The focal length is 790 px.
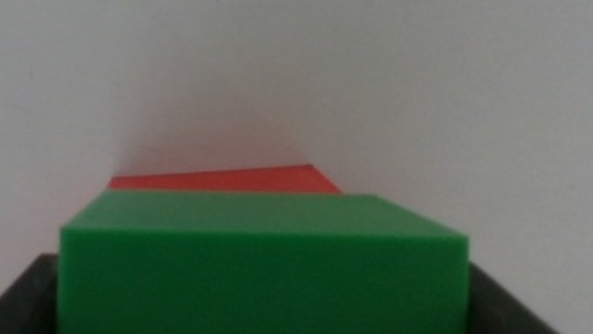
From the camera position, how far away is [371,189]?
8.00 inches

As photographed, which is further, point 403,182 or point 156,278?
point 403,182

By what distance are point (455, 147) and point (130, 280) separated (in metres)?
0.120

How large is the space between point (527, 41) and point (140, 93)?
0.318 feet

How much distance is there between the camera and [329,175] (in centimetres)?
20.1

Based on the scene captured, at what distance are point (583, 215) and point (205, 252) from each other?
0.448 feet

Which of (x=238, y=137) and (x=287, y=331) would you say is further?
(x=238, y=137)

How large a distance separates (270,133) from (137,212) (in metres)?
0.075

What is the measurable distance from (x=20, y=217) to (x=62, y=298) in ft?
0.299

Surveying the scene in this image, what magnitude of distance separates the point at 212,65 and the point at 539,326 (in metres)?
0.109

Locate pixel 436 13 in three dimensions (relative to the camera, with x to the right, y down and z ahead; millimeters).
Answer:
(34, -38, 199)

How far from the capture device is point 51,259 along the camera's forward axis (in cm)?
11.5

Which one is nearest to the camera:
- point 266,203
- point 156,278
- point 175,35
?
point 156,278

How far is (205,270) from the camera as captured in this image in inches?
4.15

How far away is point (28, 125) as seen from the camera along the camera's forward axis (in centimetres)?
18.2

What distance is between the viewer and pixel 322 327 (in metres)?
0.107

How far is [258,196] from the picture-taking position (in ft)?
0.516

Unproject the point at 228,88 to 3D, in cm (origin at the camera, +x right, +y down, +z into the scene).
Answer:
(-1.6, -1.9, 19.1)

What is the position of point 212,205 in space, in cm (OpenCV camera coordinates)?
(-1.5, 0.7, 14.0)

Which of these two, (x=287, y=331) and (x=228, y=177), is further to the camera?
(x=228, y=177)

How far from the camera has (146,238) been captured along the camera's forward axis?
0.105m

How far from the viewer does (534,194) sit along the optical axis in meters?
0.211

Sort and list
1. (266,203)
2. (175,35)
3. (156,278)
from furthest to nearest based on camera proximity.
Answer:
(175,35) → (266,203) → (156,278)
